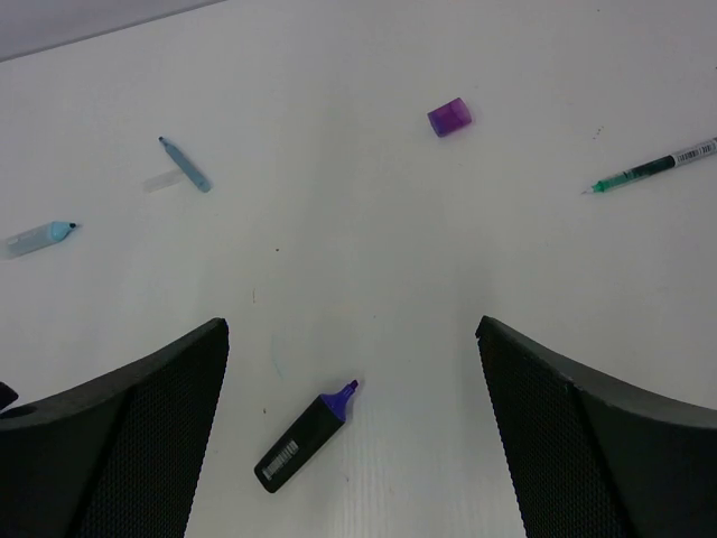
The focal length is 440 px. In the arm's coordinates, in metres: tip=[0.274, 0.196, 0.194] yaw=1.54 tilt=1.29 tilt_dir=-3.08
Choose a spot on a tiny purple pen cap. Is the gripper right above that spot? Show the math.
Tiny purple pen cap: pixel (452, 117)
Spot straight below the gripper: (429, 397)
Offset right in the picture ≈ 0.038 m
Offset up in the picture ≈ 0.228 m
Picture right, in the arm's axes = (cos(yaw), sin(yaw)) = (cos(1.54), sin(1.54)) = (0.031, 1.000)
Picture up, in the arm's axes = (-sin(yaw), cos(yaw)) = (-1.000, 0.031)
Move = offset right × picture right + offset up × picture up = 0.038 × (0.031, 1.000) + 0.228 × (-1.000, 0.031) = (-0.227, 0.045) m
Target = tip + move = (0.274, 0.196) + (-0.227, 0.045) = (0.047, 0.241) m
Distance to move = √((-0.227)² + 0.045²) = 0.231 m
Lined up (within 0.02 m)? 0.231 ≥ 0.02, so no
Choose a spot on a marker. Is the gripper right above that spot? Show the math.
Marker: pixel (702, 150)
Spot straight below the gripper: (429, 397)
Offset right in the picture ≈ 0.209 m
Offset up in the picture ≈ 0.162 m
Picture right, in the arm's axes = (cos(yaw), sin(yaw)) = (cos(1.54), sin(1.54)) = (0.031, 1.000)
Picture up, in the arm's axes = (-sin(yaw), cos(yaw)) = (-1.000, 0.031)
Move = offset right × picture right + offset up × picture up = 0.209 × (0.031, 1.000) + 0.162 × (-1.000, 0.031) = (-0.156, 0.214) m
Target = tip + move = (0.274, 0.196) + (-0.156, 0.214) = (0.118, 0.410) m
Distance to move = √((-0.156)² + 0.214²) = 0.265 m
Lined up (within 0.02 m)? 0.265 ≥ 0.02, so no
